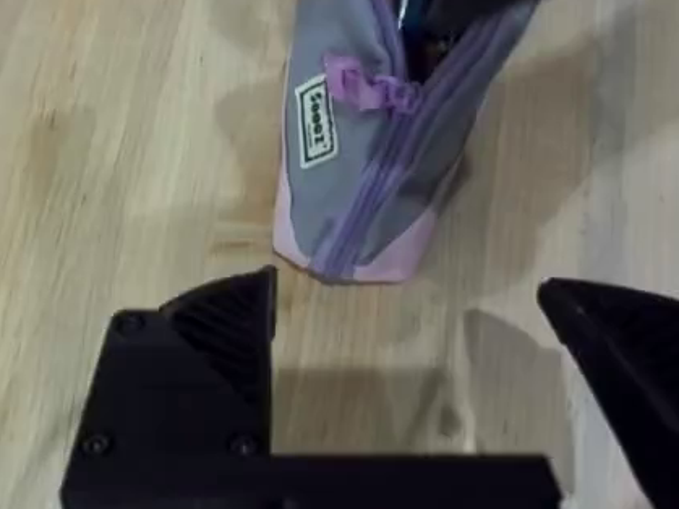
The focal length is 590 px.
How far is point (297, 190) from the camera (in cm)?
26.8
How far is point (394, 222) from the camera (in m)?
0.26
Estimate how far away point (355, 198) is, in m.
0.23
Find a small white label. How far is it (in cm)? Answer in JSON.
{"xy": [320, 145], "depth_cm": 25.4}
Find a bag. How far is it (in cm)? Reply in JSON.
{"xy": [376, 128], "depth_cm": 22.2}
